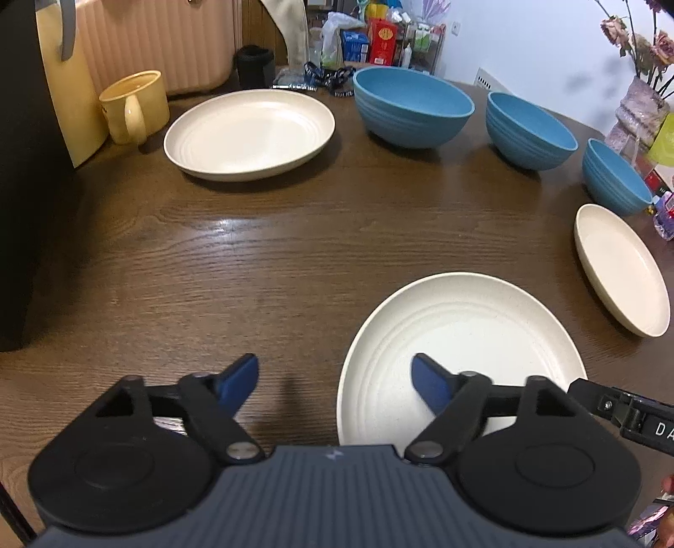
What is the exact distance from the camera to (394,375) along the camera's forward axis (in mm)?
199

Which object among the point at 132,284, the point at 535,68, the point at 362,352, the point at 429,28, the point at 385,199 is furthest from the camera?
the point at 429,28

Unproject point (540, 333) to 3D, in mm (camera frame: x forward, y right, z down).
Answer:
(214, 165, 43)

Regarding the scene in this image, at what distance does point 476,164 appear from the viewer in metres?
0.360

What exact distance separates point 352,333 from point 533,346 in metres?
0.149

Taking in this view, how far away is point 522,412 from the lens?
0.070m

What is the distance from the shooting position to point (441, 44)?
1.508m

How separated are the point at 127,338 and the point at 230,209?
0.485 ft

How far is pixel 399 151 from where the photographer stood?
35.2cm

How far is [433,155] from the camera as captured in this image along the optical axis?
0.357m

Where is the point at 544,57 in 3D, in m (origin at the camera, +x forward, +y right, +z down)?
(0.779, 0.800, -0.864)

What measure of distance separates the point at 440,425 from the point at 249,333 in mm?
169

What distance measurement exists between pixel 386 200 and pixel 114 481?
30.0cm

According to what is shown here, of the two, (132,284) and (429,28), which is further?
(429,28)

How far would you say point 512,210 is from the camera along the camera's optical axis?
318 mm

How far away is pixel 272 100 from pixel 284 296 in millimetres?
293

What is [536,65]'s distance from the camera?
841 mm

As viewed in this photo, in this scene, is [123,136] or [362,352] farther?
[123,136]

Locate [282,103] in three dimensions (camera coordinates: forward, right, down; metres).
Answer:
(0.369, -0.073, -0.236)

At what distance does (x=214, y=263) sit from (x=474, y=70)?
1.706 meters

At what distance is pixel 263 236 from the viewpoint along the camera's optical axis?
26.2 centimetres

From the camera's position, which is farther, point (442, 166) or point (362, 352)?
point (442, 166)

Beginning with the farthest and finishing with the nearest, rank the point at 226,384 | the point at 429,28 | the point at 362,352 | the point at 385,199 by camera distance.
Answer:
the point at 429,28 → the point at 385,199 → the point at 362,352 → the point at 226,384
